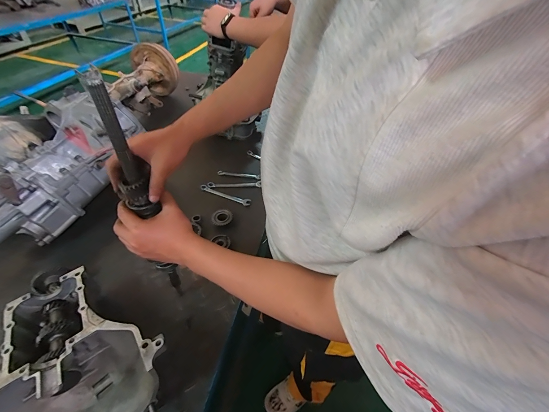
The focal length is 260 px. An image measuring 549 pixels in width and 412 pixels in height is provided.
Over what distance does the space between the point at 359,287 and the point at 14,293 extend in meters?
0.816

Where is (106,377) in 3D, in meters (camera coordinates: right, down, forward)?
(-0.316, 0.323, 0.483)

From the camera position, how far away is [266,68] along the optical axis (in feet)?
1.366

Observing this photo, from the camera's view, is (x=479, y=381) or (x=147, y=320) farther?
(x=147, y=320)

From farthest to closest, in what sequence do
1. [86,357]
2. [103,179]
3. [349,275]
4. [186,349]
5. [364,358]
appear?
[103,179]
[186,349]
[86,357]
[349,275]
[364,358]

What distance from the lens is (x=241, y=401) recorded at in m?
0.832

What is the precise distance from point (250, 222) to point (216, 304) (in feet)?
0.832

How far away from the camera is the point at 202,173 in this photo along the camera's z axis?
94.6 cm

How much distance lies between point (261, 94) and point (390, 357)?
39.6 cm

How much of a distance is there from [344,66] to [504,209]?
0.136 meters

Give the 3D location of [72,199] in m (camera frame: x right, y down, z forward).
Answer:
(-0.558, -0.019, 0.707)

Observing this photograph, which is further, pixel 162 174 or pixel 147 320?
pixel 147 320

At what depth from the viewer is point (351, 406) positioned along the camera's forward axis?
108.0cm

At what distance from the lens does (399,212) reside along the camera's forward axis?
0.542ft

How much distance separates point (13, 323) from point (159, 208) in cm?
35.5

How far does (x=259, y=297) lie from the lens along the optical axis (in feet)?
1.120

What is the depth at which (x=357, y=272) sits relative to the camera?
0.233 m

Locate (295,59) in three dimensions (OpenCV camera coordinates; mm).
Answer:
(18, -125, 219)

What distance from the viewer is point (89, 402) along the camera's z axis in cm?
46.7

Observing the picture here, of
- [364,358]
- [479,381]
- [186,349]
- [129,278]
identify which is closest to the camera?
[479,381]

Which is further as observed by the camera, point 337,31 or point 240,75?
point 240,75

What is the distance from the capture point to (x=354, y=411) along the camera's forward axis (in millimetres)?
1066

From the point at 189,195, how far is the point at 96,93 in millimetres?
628
